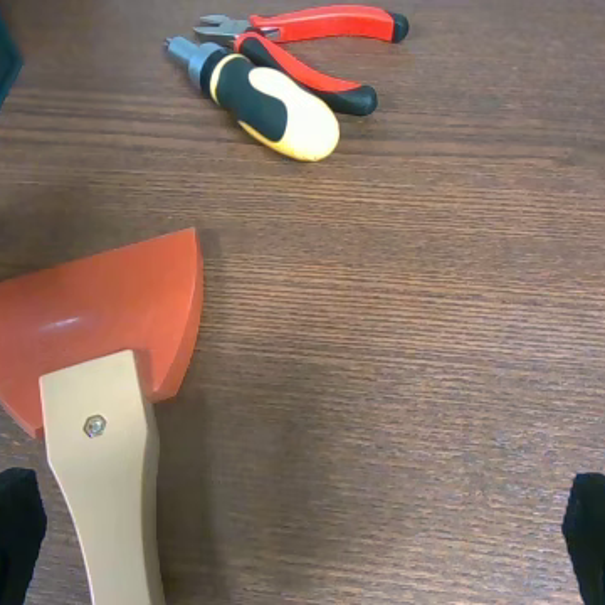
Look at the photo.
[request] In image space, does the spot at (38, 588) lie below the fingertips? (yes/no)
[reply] Yes
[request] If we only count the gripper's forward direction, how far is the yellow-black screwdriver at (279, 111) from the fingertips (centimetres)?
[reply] 16.9 cm
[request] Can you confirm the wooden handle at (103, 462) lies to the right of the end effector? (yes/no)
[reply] No
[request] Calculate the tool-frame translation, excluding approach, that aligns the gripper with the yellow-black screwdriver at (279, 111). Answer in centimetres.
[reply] Left 1.1 cm; up 4.8 cm
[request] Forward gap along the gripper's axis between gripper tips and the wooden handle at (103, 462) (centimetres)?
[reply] 6.4 cm
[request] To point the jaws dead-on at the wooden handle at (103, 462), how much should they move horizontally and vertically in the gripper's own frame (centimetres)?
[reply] Left 6.4 cm; down 4.8 cm
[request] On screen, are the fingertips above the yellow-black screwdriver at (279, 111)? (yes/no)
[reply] No
